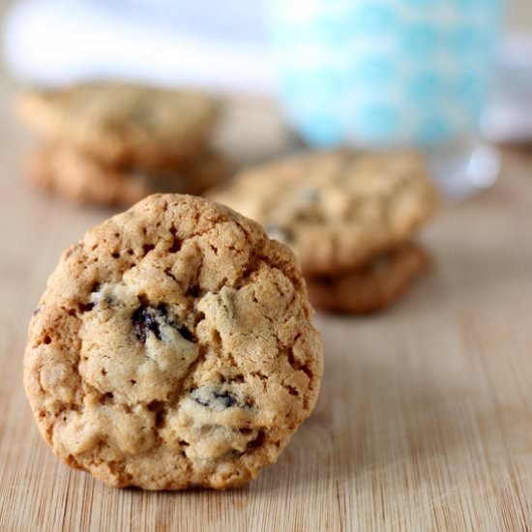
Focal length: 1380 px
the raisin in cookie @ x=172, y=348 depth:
0.316 m
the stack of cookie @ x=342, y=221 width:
0.065 m
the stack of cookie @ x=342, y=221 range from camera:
0.426 m
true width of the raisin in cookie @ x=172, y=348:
0.070 m
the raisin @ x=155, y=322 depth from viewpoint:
0.318 m
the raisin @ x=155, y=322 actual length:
0.014 m
